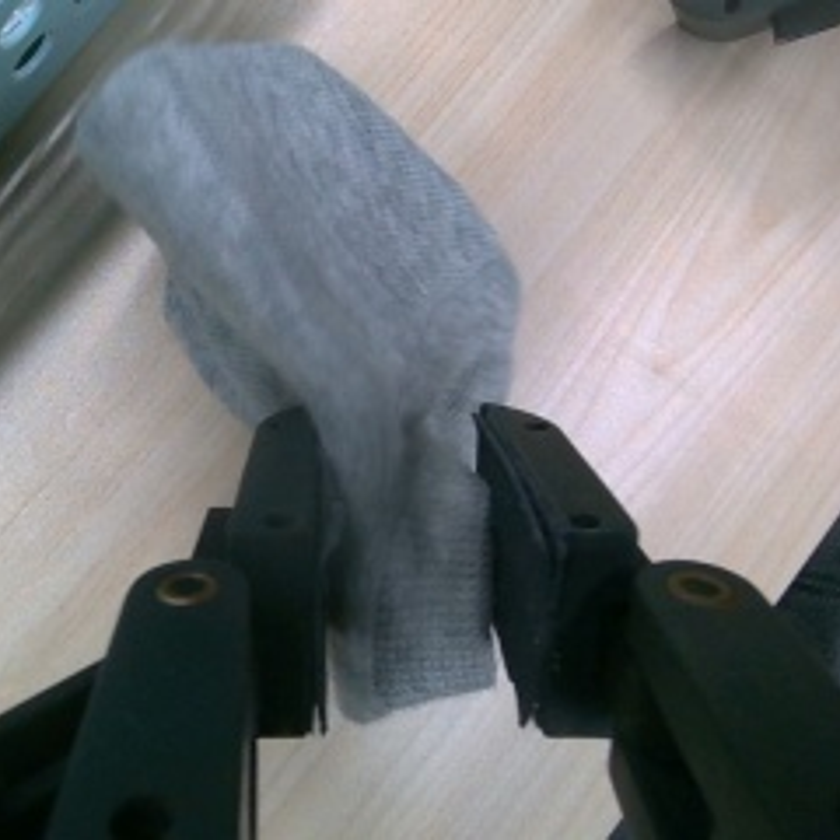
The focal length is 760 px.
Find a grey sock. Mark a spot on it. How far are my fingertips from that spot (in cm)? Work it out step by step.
Where the fingertips would meet: pixel (394, 470), depth ≈ 11.4 cm
Grey sock: pixel (341, 302), depth ≈ 10.8 cm
Ahead = object depth − fingertip depth = 10.8 − 11.4 = -0.6 cm
Right of the fingertips ≈ -0.8 cm
Down from the fingertips ≈ -2.4 cm
Distance = √(ahead² + right² + down²) = √((-0.6)² + (-0.8)² + (-2.4)²) = 2.6 cm
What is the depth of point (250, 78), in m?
0.109
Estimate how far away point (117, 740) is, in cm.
5.3
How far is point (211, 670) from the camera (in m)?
0.060
